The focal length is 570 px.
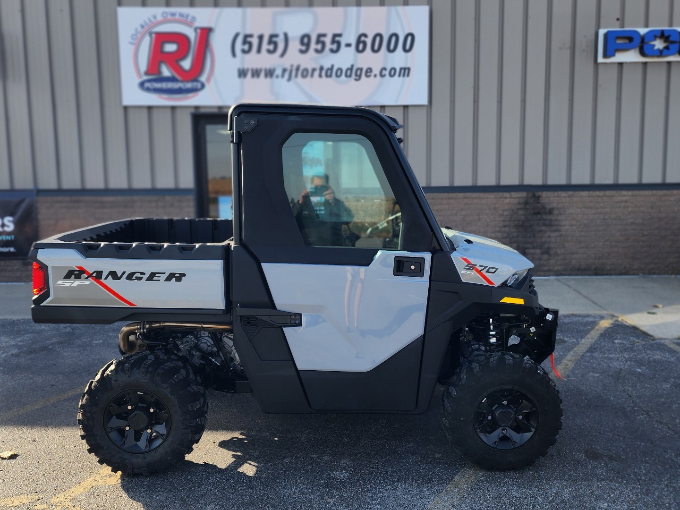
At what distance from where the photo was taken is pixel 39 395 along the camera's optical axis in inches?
197

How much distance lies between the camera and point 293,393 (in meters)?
3.64

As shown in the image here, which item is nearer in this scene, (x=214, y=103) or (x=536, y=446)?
(x=536, y=446)

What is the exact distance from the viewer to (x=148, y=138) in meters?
9.80

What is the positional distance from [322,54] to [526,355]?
274 inches

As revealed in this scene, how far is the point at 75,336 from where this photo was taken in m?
6.77

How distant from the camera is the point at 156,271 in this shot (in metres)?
3.48

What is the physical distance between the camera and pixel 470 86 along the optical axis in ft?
31.8

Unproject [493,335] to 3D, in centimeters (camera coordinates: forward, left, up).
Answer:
(396, -107, -56)

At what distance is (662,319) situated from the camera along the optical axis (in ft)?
23.9

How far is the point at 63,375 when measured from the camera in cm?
549

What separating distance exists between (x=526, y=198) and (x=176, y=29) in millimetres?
6604

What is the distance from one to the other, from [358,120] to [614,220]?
796 cm

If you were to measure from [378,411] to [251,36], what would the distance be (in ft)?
25.3

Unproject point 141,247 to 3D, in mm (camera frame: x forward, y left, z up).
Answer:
(3503, 1209, 45)

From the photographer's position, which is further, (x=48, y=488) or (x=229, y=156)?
(x=229, y=156)

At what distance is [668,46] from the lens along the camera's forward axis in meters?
9.45

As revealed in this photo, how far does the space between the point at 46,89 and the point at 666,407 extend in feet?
32.9

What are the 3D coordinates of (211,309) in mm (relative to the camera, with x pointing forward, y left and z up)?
(3522, 791, -332)

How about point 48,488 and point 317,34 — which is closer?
point 48,488

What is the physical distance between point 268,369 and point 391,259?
104 centimetres
